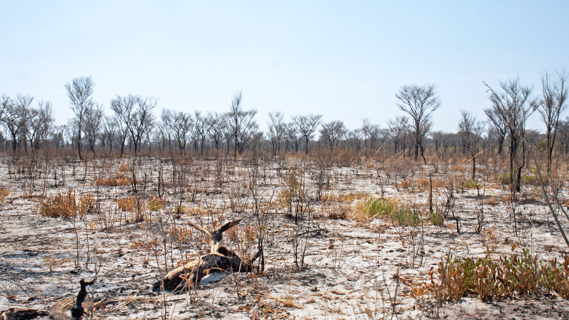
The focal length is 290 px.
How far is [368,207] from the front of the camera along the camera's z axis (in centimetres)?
571

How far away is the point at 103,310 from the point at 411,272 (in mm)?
2716

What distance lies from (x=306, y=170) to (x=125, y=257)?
1014 centimetres

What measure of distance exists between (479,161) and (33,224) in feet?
77.2

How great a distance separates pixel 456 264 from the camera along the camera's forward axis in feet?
8.22

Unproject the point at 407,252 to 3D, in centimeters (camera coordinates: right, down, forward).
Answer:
(150, 113, 355)

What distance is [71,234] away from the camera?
4.20 meters

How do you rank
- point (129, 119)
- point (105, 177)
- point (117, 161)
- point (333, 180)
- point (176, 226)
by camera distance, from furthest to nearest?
point (129, 119), point (117, 161), point (333, 180), point (105, 177), point (176, 226)

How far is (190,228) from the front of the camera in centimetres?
457

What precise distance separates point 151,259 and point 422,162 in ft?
70.7

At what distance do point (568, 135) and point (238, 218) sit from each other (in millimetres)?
45199

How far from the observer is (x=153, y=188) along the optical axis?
8.64m

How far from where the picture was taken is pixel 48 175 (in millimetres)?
10766

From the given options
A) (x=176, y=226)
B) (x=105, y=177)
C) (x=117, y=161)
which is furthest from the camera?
(x=117, y=161)

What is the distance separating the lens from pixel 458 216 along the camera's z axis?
5477 millimetres

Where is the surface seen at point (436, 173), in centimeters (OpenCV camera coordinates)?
(752, 68, 1438)

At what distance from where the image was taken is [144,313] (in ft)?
6.97

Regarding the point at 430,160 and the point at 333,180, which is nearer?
the point at 333,180

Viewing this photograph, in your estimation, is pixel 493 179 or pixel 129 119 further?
pixel 129 119

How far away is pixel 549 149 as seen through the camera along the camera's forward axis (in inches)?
314

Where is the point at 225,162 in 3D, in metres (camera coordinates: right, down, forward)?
(-2.94, 0.13, 14.41)

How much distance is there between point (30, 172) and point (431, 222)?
445 inches

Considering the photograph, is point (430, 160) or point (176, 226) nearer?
point (176, 226)
